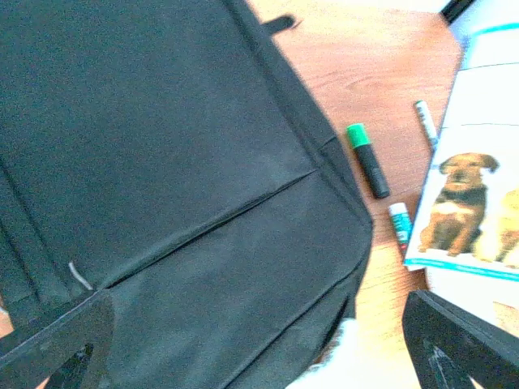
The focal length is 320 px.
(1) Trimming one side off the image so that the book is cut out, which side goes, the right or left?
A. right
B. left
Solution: A
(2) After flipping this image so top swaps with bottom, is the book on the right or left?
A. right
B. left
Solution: A
